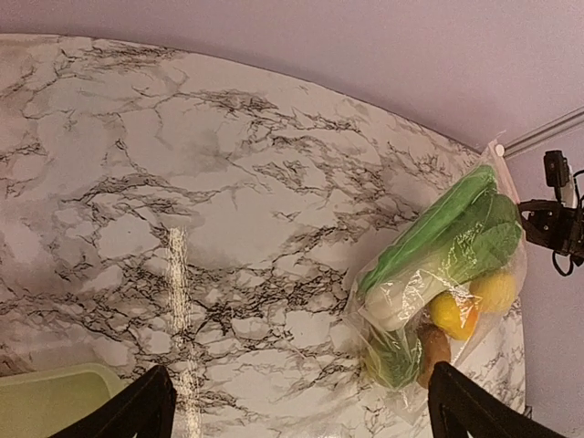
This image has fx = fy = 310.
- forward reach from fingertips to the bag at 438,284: 16.7 centimeters.
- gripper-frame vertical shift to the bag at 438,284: 8.2 centimeters down.
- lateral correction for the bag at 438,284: Right.
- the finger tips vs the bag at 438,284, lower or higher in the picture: Lower.
